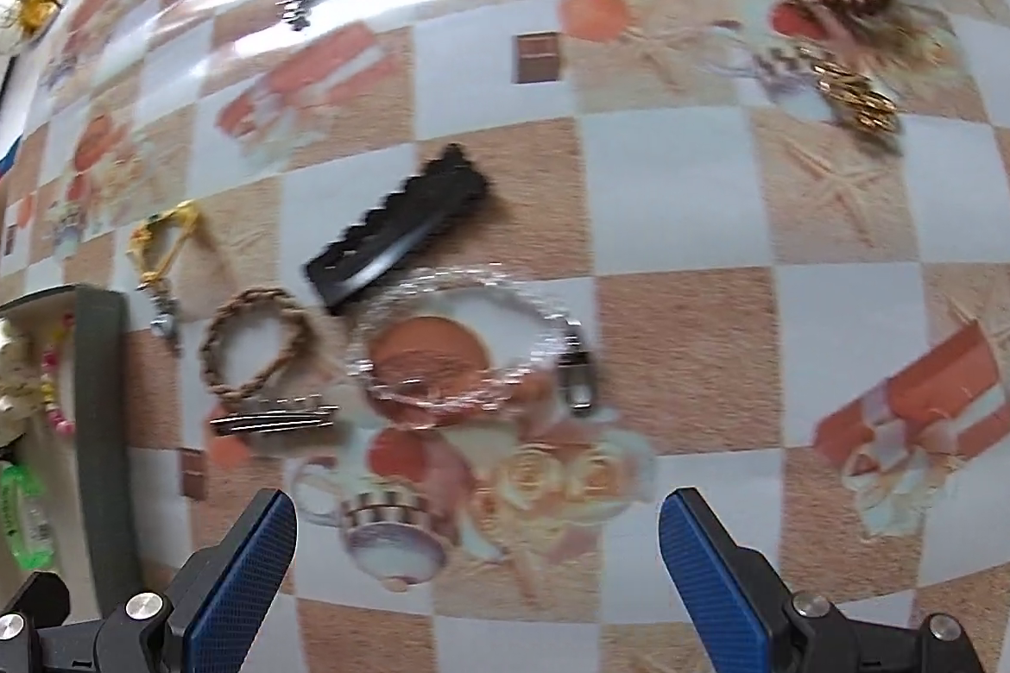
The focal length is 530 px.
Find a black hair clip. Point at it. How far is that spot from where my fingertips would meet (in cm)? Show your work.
Where the fingertips would meet: at (479, 502), depth ≈ 12.9 cm
Black hair clip: at (448, 185), depth ≈ 19.5 cm
Forward = object depth − fingertip depth = 19.5 − 12.9 = 6.6 cm
Right of the fingertips ≈ -1.1 cm
Down from the fingertips ≈ -10.1 cm
Distance = √(forward² + right² + down²) = √(6.6² + (-1.1)² + (-10.1)²) = 12.1 cm
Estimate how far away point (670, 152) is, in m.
0.179
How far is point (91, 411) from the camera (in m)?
0.228
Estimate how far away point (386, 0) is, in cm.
21.6
